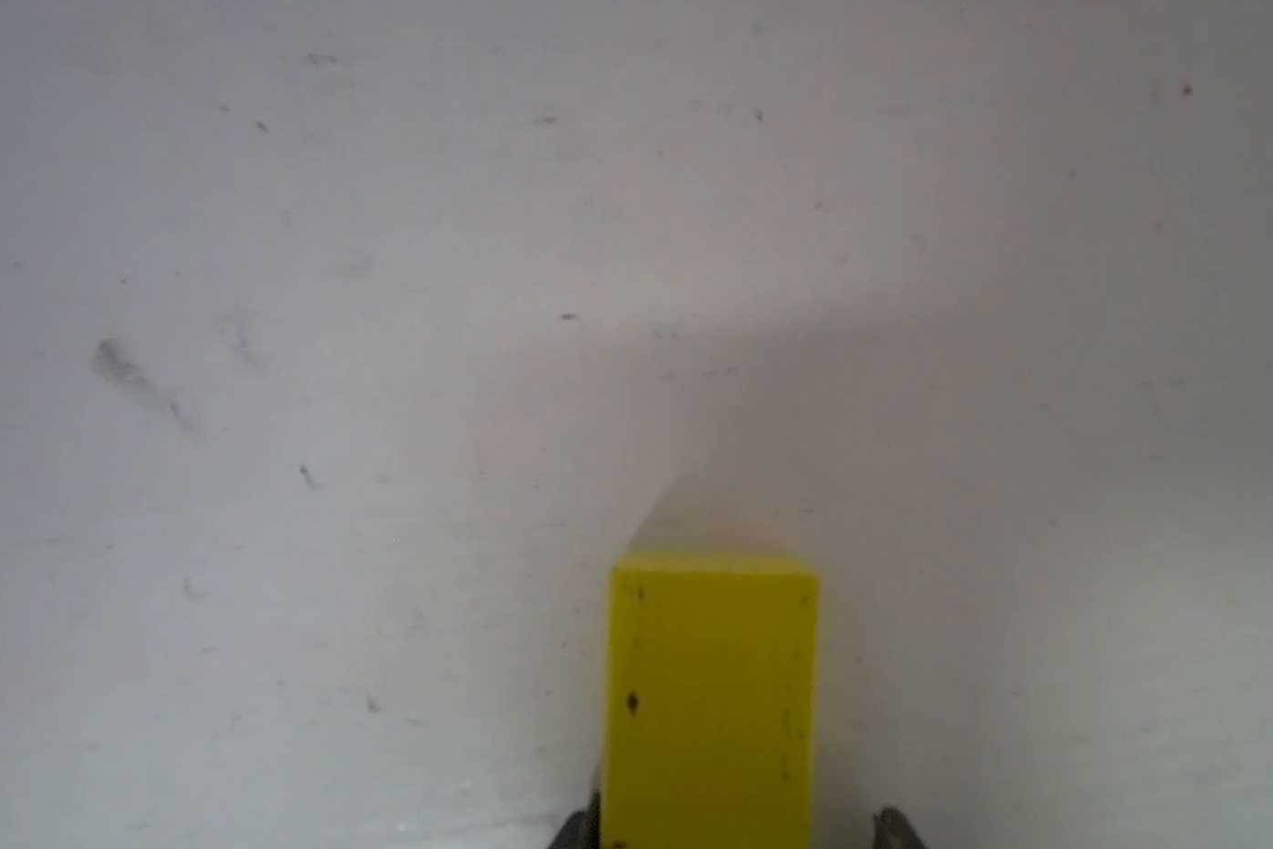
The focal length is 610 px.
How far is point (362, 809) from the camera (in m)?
0.091
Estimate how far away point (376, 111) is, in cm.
8.3
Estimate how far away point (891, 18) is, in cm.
8.6
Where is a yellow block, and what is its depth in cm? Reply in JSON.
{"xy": [706, 774], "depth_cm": 7.1}
